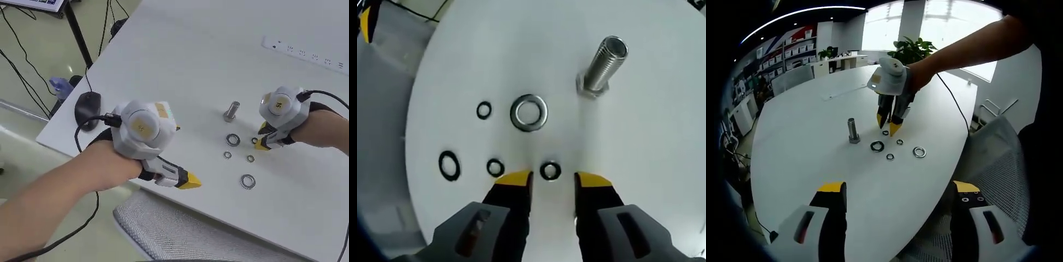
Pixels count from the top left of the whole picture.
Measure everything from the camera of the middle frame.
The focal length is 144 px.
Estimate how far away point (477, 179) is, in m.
0.123
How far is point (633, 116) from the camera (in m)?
0.134
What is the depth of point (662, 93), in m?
0.139
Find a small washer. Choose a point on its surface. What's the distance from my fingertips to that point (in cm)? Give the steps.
Where the fingertips would meet: at (551, 176), depth: about 12.5 cm
Small washer: at (550, 170), depth: about 12.5 cm
Forward = object depth - fingertip depth = 12.5 - 12.5 = 0.0 cm
Right of the fingertips: about -0.1 cm
Down from the fingertips: about -0.6 cm
Distance = sqrt(forward^2 + right^2 + down^2) = sqrt(0.0^2 + (-0.1)^2 + (-0.6)^2) = 0.6 cm
